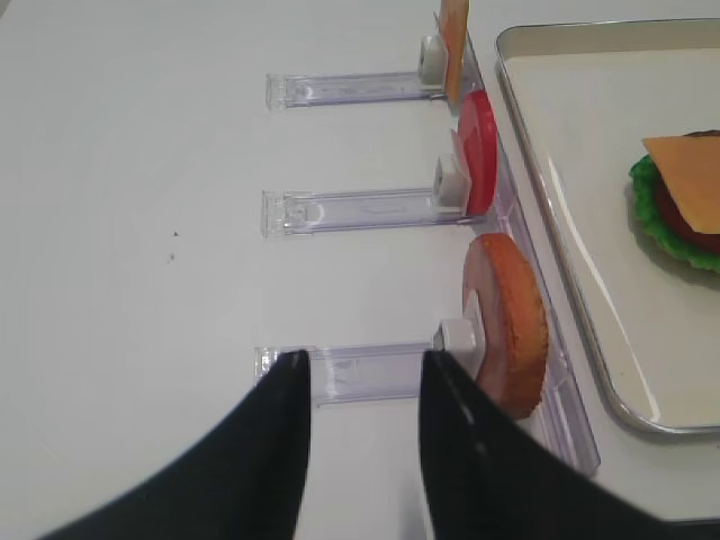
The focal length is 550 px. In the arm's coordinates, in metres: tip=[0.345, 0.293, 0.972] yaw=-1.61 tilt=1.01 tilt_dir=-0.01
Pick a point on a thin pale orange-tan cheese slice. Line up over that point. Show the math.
Thin pale orange-tan cheese slice: at (686, 160)
Going straight down, the gripper lands at: (381, 533)
Offset right in the image ≈ 0.207 m
Offset up in the image ≈ 0.206 m
Image right, in the arm's axes = (cos(yaw), sin(yaw)) = (cos(-1.61), sin(-1.61)) = (-0.039, -0.999)
Image up, in the arm's axes = (-sin(yaw), cos(yaw)) = (0.999, -0.039)
Move = offset right × image right + offset up × image up = 0.207 × (-0.039, -0.999) + 0.206 × (0.999, -0.039) = (0.198, -0.215) m
New position = tip + move = (0.345, 0.293) + (0.198, -0.215) = (0.543, 0.078) m
Distance to move = √(0.198² + (-0.215)²) = 0.292 m
Already lined up (within 0.02 m)? 0.292 ≥ 0.02, so no
